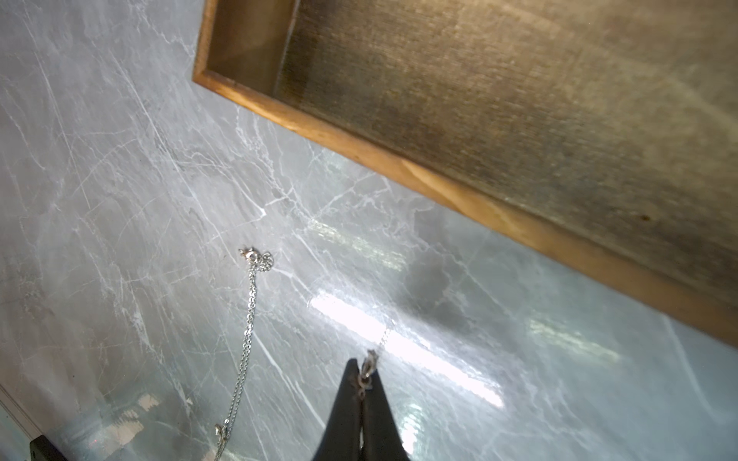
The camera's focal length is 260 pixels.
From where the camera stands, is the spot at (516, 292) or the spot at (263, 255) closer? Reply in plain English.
The spot at (516, 292) is nearer the lens.

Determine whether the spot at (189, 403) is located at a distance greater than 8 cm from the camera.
Yes

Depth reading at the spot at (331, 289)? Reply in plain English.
13.0 cm from the camera.

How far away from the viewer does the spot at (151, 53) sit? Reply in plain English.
Close to 15.3 cm.

